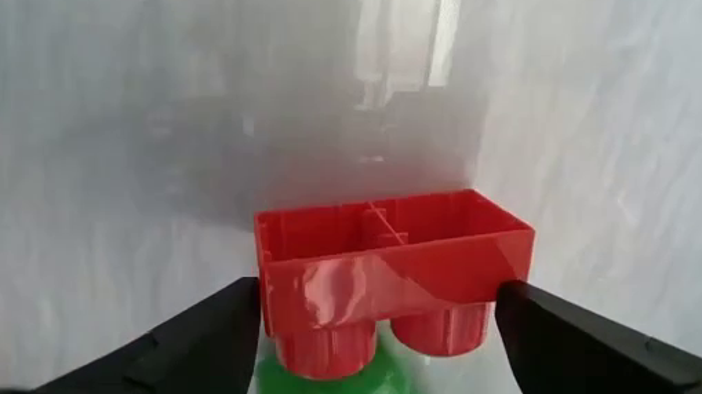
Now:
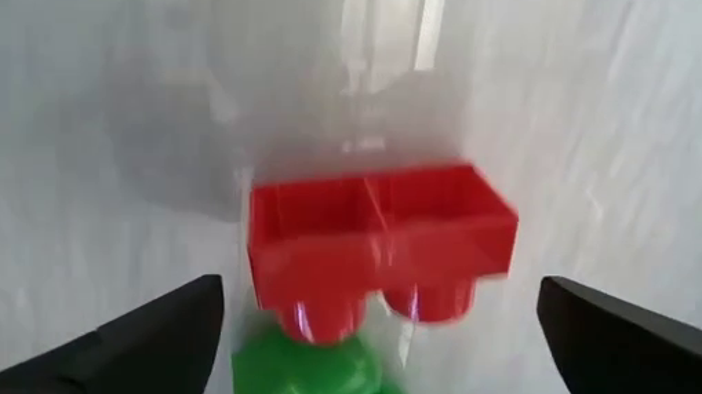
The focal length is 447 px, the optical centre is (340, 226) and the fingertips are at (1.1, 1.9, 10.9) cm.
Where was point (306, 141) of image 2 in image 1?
[322, 157]
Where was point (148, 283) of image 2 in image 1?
[169, 293]
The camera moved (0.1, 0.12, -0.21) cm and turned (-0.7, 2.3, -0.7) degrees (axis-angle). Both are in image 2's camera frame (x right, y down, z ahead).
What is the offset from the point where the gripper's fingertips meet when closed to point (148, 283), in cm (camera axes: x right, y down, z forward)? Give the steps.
In image 1: (169, 293)
Lens distortion: small
Without the rotation = (169, 293) rotated by (0.7, -2.3, 0.7) degrees = (148, 286)
Disparity in y = 286 - 283 = 3 px, too small to triangulate
Estimated depth ≈ 13.8 cm
Right of the camera = (x - centre x) * depth / focal length = (148 - 340) * 13.8 / 447 = -5.9 cm
Down from the camera = (y - centre y) * depth / focal length = (283 - 226) * 13.8 / 447 = 1.8 cm
Offset = (right, down, depth) - fingertips = (-5.9, 1.8, 13.8) - (1.1, 1.9, 10.9) = (-7.0, -0.1, 2.9) cm
Between the fingers? no
